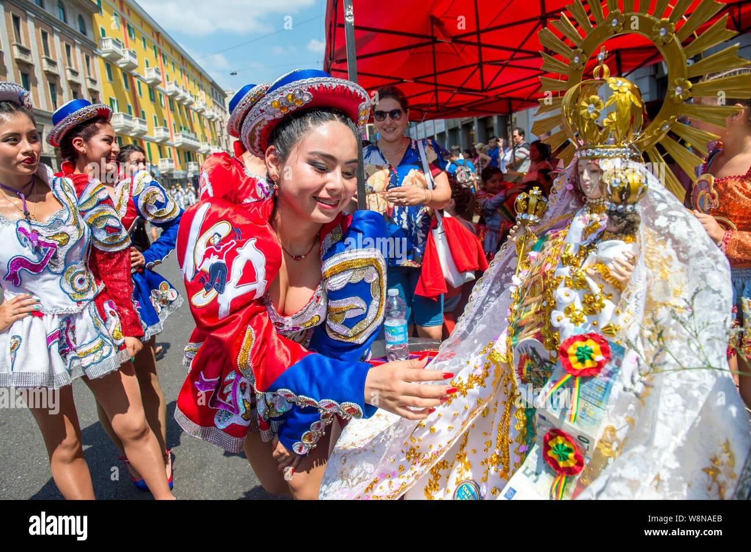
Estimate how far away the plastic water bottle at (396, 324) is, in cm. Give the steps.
Endpoints: (394, 288), (397, 360)
Actual span ≈ 39.0 cm
Span in pixels = √((397 - 394)² + (360 - 288)²) = 72 px
Focal length ≈ 460 px
Distance from the camera = focal length × actual span / span in pixels = 460 × 39.0 / 72 = 249.2 cm
